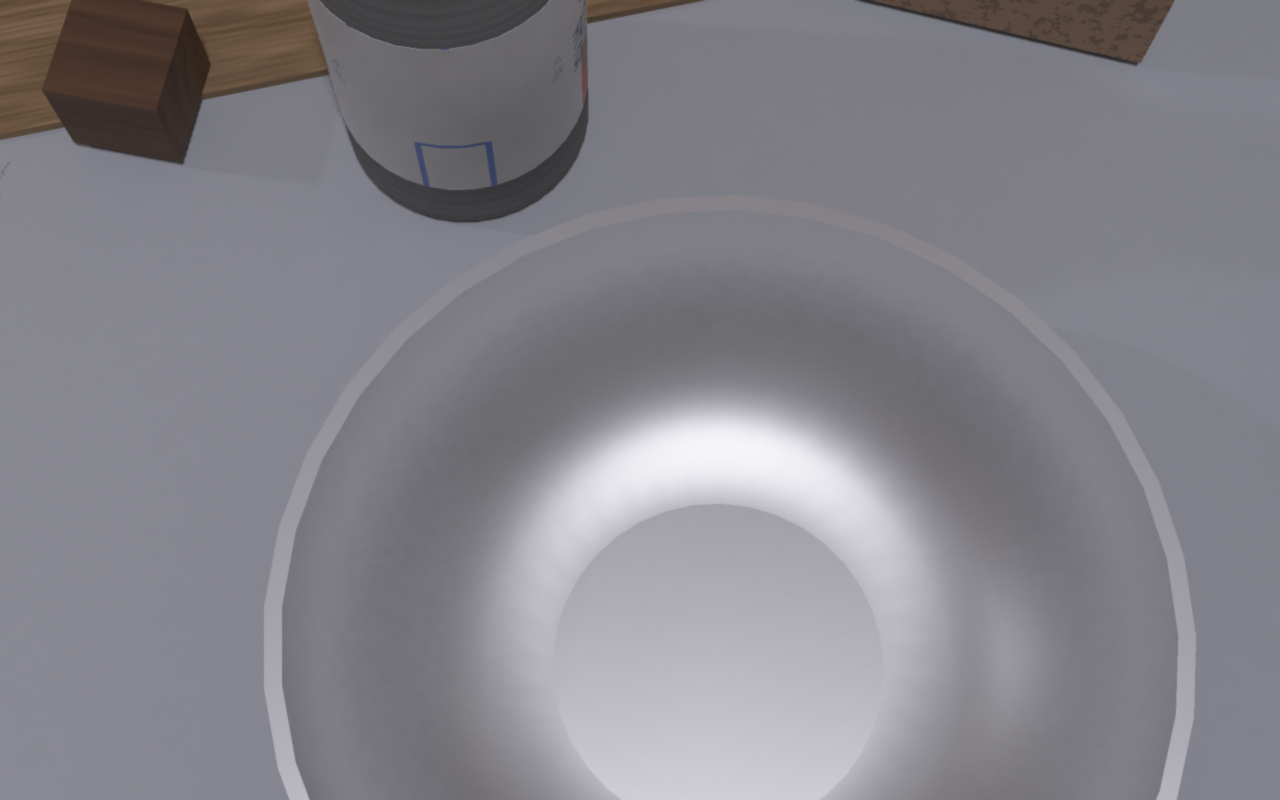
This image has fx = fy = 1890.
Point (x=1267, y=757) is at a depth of 356 mm.
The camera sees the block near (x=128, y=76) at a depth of 369 mm.
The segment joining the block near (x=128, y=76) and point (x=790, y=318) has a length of 137 mm.
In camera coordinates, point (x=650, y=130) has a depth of 395 mm.
